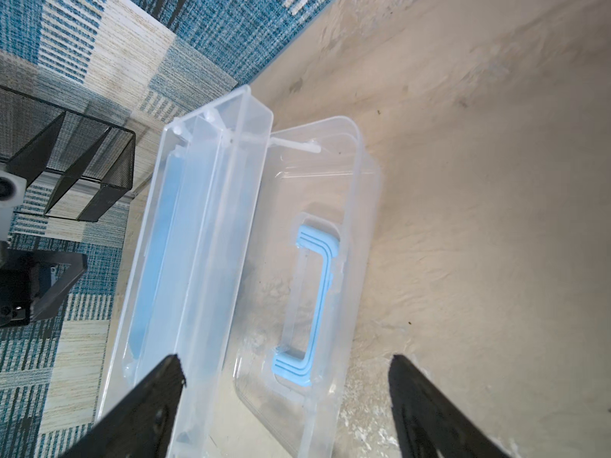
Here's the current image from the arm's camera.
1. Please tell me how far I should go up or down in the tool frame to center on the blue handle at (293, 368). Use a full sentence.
In gripper coordinates, the vertical correction needed to align with the blue handle at (293, 368) is 5.0 inches down.
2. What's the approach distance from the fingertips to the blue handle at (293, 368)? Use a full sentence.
Depth-wise, along the approach, the blue handle at (293, 368) lies in front of the fingers by 3.7 inches.
